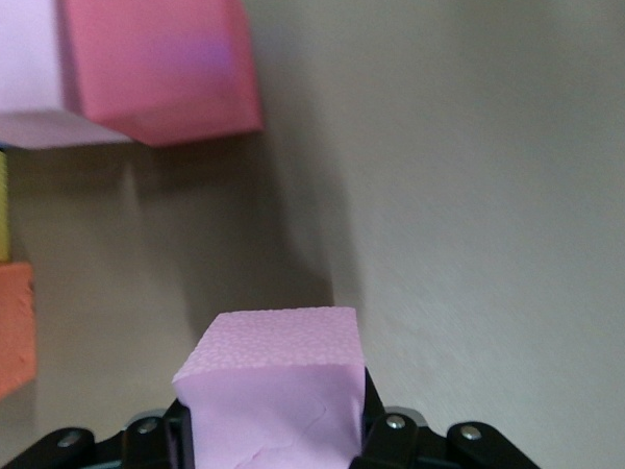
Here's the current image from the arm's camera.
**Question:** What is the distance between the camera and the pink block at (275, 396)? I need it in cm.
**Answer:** roughly 11.6 cm

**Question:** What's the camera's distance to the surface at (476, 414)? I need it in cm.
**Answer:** roughly 20.6 cm

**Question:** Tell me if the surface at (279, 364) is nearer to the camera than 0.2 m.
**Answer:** yes

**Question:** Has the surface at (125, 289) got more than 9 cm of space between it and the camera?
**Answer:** yes

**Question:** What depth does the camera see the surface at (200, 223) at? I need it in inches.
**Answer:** roughly 8.2 in

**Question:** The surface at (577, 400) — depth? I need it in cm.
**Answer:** roughly 20.3 cm

